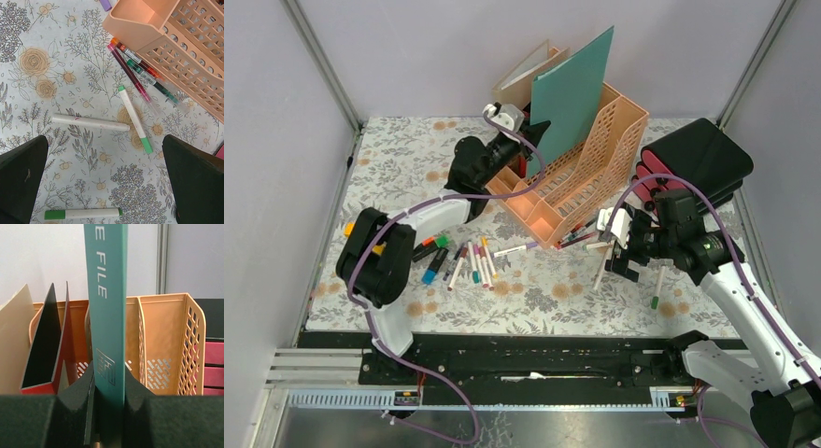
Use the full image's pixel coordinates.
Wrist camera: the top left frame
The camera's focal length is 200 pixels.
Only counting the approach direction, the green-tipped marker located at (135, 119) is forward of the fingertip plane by 12 cm.
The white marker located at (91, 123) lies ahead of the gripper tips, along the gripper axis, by 11 cm.
